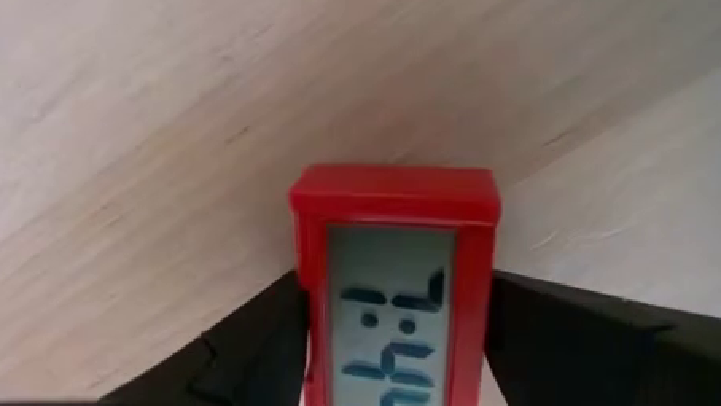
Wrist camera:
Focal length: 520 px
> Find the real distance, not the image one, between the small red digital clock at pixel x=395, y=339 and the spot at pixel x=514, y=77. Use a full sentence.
The direct distance between the small red digital clock at pixel x=395, y=339 and the spot at pixel x=514, y=77 works out to 51 mm.
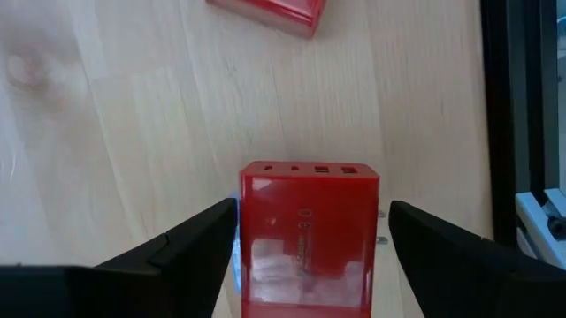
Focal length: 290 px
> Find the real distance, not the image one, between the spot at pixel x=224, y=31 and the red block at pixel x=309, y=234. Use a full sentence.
The direct distance between the spot at pixel x=224, y=31 and the red block at pixel x=309, y=234 works out to 103 mm.
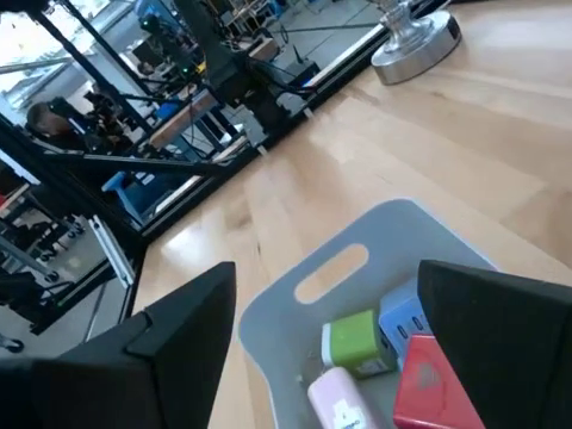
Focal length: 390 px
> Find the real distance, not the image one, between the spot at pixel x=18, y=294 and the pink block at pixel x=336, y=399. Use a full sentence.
The direct distance between the spot at pixel x=18, y=294 and the pink block at pixel x=336, y=399 works out to 780 mm.
